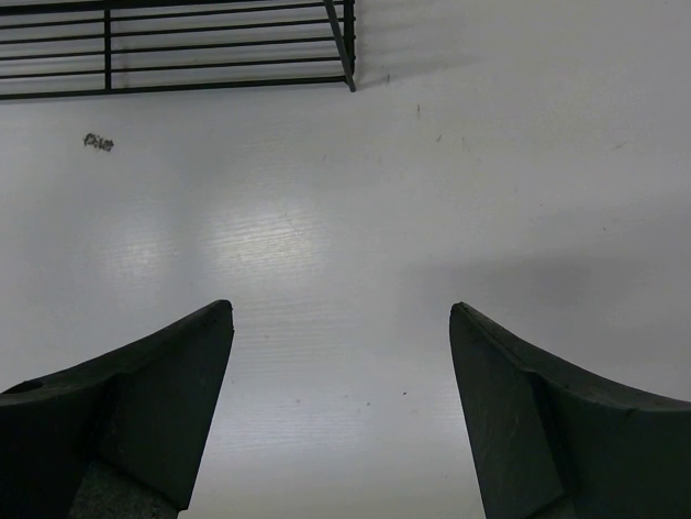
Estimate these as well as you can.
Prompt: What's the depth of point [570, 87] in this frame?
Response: 34 cm

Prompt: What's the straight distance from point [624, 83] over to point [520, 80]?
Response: 8 cm

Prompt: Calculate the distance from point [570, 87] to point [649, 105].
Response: 6 cm

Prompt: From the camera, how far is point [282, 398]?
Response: 38 cm

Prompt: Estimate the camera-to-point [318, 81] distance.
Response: 36 cm

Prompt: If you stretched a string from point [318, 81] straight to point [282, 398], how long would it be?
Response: 27 cm

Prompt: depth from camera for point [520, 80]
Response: 34 cm

